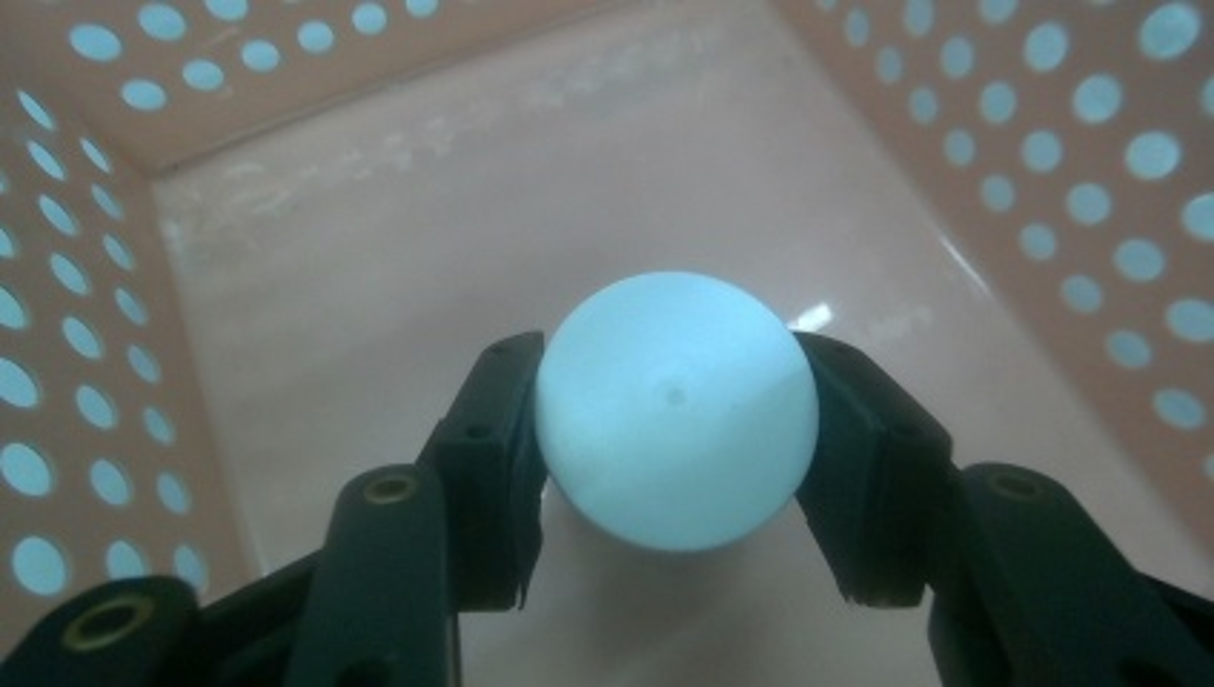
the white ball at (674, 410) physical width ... 0.03 metres
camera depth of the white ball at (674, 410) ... 0.07 metres
